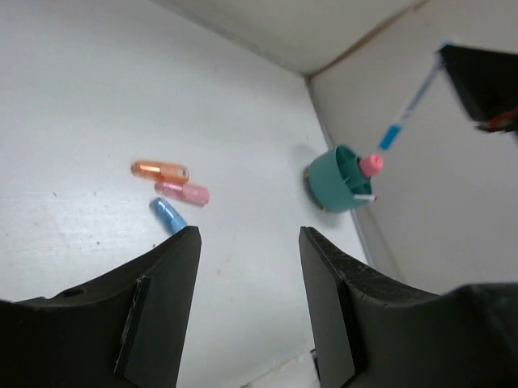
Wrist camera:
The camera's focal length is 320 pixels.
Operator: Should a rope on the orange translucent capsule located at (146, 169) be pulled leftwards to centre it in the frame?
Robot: No.
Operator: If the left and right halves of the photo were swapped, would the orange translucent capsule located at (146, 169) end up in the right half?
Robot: Yes.
